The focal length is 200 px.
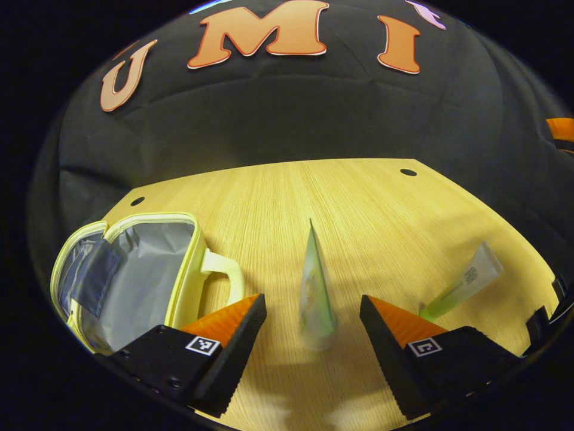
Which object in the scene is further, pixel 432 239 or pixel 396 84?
pixel 396 84

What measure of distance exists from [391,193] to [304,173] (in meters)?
0.25

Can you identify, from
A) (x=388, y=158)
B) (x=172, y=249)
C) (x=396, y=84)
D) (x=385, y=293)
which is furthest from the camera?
(x=388, y=158)

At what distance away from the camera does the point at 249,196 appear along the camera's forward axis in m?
0.45

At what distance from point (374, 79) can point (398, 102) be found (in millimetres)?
121

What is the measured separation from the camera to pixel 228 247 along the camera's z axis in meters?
0.31

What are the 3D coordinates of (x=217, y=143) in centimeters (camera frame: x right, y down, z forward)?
(-22.4, -25.2, 53.9)

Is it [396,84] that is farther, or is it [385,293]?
[396,84]

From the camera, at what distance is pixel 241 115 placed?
0.49 meters

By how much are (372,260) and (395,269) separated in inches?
1.53

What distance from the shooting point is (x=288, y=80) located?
1.342 ft

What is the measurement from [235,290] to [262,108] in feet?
1.73

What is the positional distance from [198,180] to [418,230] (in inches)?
24.51

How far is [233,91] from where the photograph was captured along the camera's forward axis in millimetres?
435

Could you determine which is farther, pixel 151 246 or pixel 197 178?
pixel 197 178

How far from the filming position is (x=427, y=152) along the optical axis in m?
0.56

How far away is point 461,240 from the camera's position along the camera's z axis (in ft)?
0.80

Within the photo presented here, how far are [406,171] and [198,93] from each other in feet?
2.31

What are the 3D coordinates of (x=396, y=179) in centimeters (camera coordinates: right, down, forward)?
(30.4, -11.9, 46.7)

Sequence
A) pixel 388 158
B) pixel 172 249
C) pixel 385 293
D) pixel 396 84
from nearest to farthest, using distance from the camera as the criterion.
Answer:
pixel 385 293
pixel 172 249
pixel 396 84
pixel 388 158

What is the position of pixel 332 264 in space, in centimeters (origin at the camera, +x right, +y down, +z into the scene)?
(6.2, 7.8, 25.5)

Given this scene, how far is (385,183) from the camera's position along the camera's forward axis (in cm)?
45.0

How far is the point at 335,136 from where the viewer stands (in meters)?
0.54
